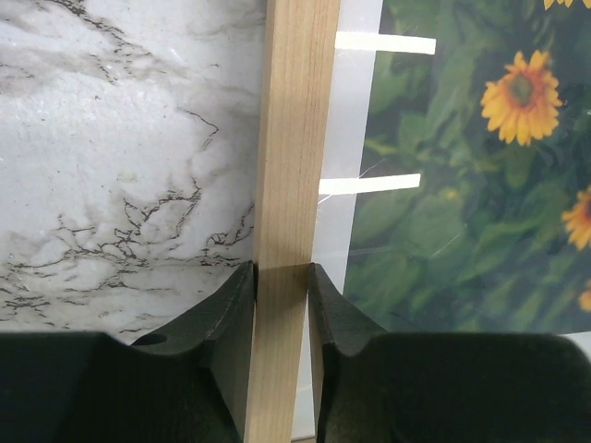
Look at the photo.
shallower of the spot at pixel (121, 96) and the spot at pixel (357, 192): spot at pixel (121, 96)
the spot at pixel (97, 169) camera range (inches): 6
the spot at pixel (253, 410) z-depth (inches): 6
